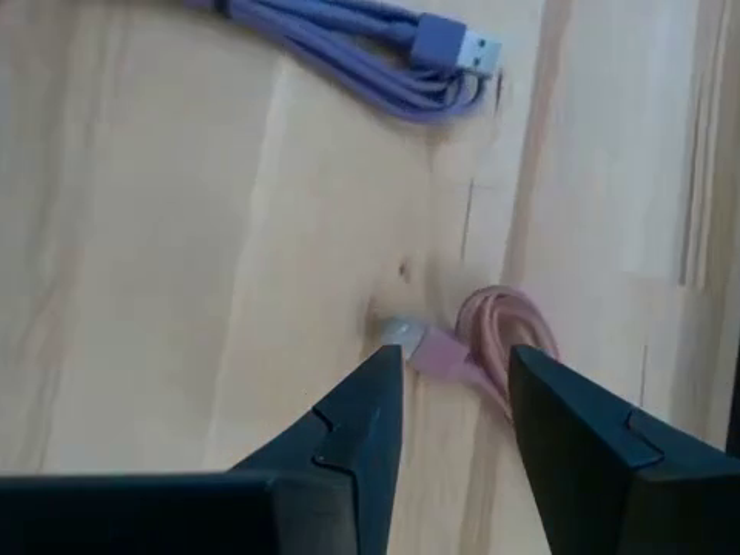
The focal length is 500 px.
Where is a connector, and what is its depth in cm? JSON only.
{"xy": [452, 48], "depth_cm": 15.6}
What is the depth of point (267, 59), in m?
0.16
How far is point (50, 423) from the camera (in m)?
0.15
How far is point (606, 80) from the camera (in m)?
0.18
